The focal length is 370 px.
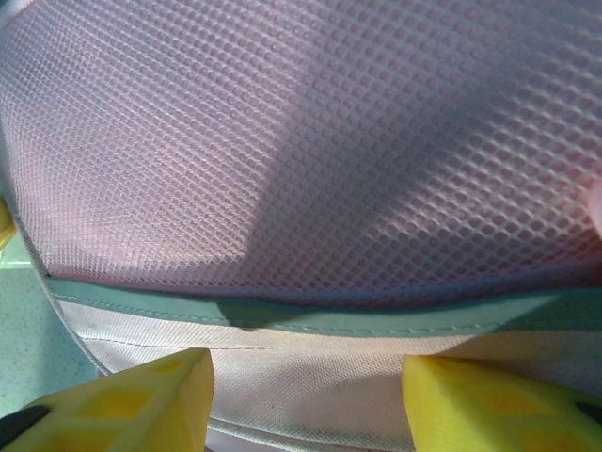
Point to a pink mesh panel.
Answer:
[301, 141]

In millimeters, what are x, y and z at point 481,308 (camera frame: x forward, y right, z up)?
(69, 34, -15)

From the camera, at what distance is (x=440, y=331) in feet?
0.242

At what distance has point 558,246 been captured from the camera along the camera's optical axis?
0.207 feet

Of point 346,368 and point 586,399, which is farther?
point 346,368

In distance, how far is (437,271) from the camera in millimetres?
73

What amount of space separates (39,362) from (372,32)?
1.506 feet

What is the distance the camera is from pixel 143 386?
71 mm

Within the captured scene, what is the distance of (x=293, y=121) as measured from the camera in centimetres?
7.4

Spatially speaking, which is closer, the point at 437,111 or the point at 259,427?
the point at 437,111

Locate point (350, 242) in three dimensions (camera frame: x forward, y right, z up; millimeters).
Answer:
(77, 10, -3)

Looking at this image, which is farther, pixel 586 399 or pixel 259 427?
pixel 259 427

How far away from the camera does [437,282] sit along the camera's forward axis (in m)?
0.074

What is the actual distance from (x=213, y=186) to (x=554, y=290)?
0.234ft

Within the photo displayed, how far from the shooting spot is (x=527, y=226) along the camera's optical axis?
6.4 cm

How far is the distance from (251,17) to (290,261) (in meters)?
0.052

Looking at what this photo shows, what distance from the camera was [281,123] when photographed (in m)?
0.076
